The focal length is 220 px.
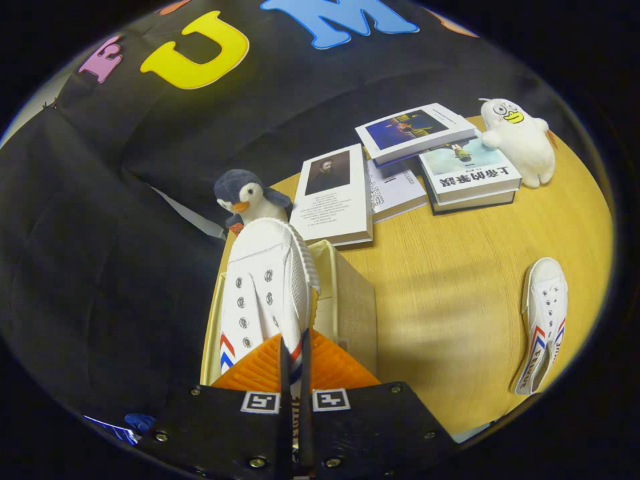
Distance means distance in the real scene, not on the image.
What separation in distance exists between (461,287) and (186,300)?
0.986 meters

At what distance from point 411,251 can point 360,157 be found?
0.259 meters

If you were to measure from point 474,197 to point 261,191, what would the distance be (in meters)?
0.404

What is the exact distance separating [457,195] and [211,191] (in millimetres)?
895

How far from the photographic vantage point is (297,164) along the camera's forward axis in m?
0.745

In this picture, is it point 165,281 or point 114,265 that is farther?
point 165,281

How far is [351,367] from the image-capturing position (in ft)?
0.303

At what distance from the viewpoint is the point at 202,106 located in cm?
50.3

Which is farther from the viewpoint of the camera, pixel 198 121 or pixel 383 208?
pixel 198 121

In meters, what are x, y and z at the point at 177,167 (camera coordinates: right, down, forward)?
(-0.572, -0.356, 0.715)

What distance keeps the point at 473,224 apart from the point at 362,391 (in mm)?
362

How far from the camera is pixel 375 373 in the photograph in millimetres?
268

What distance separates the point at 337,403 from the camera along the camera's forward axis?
5.8 centimetres

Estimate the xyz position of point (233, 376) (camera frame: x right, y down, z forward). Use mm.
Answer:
(-39, 75, 79)

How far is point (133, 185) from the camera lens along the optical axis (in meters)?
0.695

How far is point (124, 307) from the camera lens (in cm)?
55.2

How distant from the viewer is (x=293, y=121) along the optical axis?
1.940ft

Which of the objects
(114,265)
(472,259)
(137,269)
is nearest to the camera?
(472,259)

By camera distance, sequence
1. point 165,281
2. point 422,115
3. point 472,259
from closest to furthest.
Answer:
point 472,259, point 422,115, point 165,281

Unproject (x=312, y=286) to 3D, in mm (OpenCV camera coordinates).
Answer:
(-5, 35, 143)

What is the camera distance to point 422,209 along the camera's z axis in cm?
38.0

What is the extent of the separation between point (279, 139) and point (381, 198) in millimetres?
453

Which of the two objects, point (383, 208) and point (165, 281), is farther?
point (165, 281)
